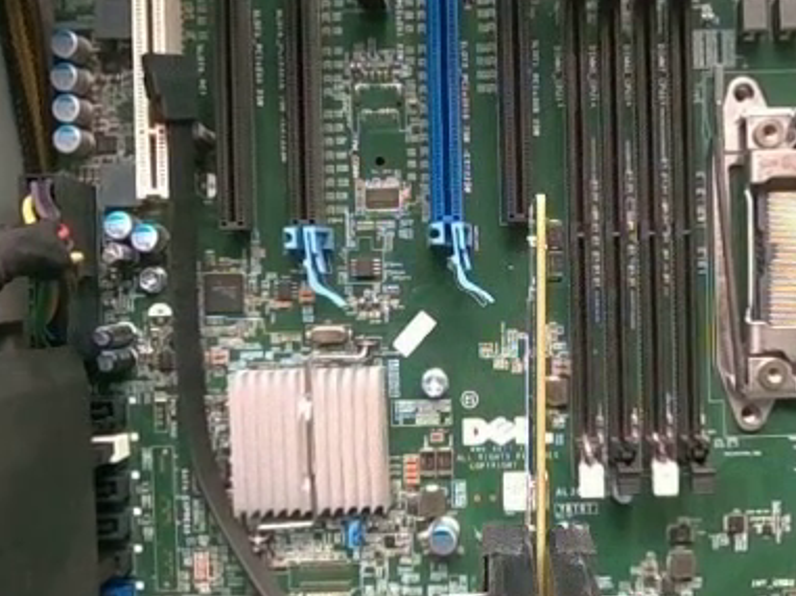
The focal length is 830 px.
(1) Depth estimate for the motherboard at pixel (703, 19), please.
Solution: It's roughly 24.4cm from the lens.
(2) Jaw opening for the heatsink at pixel (308, 425)?
Solution: I'd say 4.4cm.
